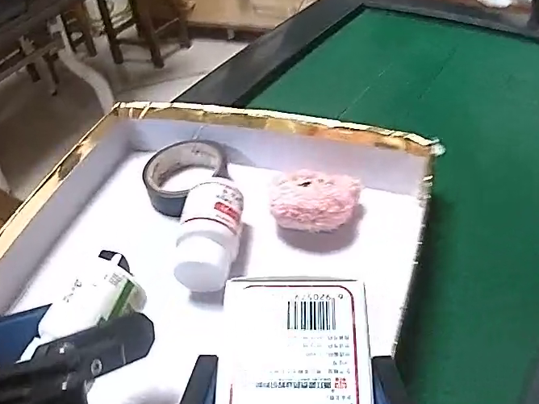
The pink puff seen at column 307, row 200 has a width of 5 centimetres.
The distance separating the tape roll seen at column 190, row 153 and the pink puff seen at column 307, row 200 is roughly 11 centimetres.
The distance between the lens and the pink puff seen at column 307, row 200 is 27 centimetres.
